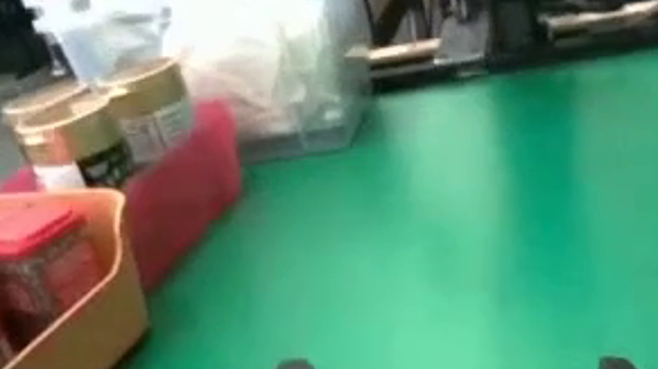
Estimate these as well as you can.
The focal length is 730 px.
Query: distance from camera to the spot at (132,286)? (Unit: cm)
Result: 41.6 cm.
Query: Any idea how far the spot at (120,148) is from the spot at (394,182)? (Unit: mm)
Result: 202 mm.
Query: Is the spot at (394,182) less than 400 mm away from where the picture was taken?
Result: Nope.
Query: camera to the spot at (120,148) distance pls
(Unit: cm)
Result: 52.5 cm.
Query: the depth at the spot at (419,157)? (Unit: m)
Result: 0.609 m.
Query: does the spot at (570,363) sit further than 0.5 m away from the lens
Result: Nope.
